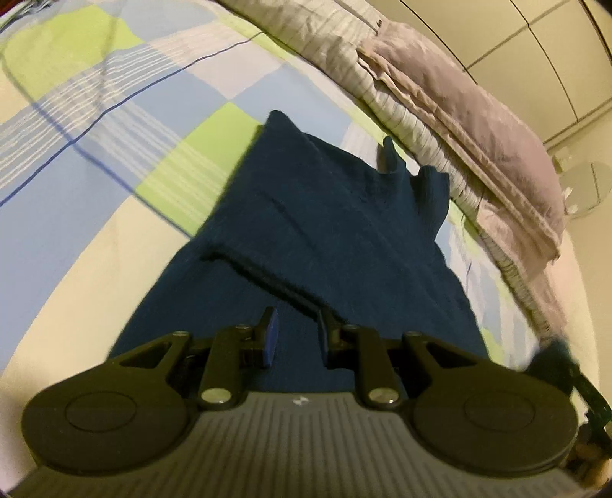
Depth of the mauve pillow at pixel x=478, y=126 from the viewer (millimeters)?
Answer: 465 millimeters
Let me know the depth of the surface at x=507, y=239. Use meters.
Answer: 0.555 meters
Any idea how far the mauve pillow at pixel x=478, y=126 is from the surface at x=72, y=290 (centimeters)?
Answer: 65.8 centimeters
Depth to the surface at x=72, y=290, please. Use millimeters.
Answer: 134 millimeters
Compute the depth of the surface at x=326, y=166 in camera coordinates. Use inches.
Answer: 11.8 inches
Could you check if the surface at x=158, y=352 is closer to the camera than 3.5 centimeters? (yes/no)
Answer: no
